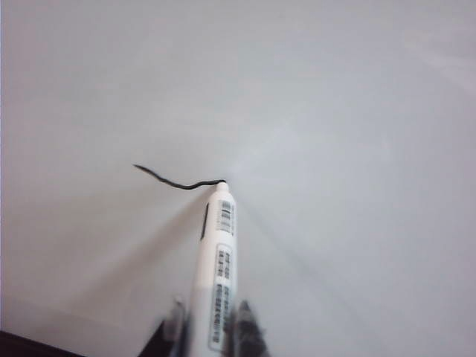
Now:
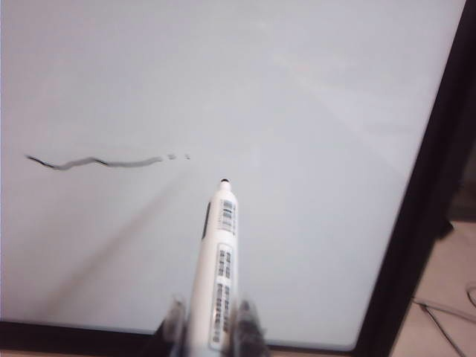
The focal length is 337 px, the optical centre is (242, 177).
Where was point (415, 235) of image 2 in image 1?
out of view
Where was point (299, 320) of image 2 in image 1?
out of view
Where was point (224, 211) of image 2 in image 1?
moved
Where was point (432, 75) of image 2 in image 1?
out of view
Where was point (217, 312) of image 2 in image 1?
moved
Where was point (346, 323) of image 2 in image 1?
out of view
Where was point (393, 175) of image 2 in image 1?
out of view
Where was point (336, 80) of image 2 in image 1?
out of view
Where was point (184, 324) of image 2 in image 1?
on the gripper
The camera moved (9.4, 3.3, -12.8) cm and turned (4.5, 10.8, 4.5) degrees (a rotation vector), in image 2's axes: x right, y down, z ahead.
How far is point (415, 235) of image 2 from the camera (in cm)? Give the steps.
Match in image 1: out of view, so can't triangulate
Estimated depth: about 31.6 cm
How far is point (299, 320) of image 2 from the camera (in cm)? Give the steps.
Match in image 1: out of view, so can't triangulate
Estimated depth: about 37.5 cm
